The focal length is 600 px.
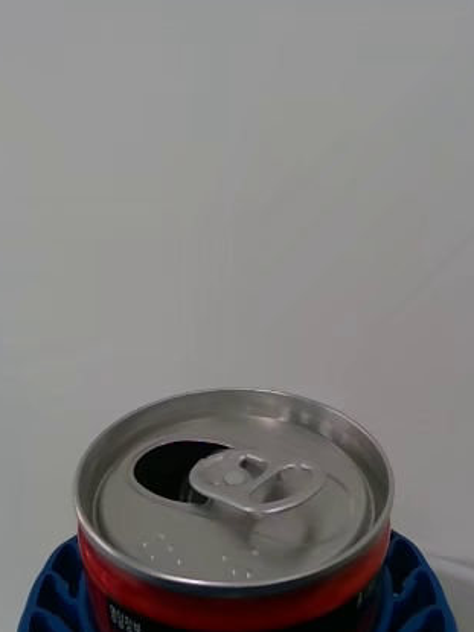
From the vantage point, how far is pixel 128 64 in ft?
0.753

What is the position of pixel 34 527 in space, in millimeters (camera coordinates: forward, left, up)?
(375, 129, -136)

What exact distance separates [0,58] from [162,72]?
0.271 feet

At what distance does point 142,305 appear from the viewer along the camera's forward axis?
0.865 feet

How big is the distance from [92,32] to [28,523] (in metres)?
0.292

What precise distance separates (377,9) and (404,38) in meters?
0.012

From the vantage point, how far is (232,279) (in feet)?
0.779

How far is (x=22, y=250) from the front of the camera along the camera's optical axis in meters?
0.285

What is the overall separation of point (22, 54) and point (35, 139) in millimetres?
34

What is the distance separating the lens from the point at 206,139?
223mm

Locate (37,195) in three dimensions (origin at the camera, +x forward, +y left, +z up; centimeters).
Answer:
(27.1, 9.0, 5.4)

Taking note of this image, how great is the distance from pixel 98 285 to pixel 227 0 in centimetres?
12.9

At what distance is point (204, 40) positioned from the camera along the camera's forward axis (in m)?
0.212

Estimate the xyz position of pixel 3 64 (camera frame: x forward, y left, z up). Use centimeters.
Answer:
(25.7, 10.0, 10.7)

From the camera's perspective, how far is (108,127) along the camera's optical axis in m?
0.242

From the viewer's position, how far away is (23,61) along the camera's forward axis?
0.252 m

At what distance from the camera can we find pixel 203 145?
0.225 metres
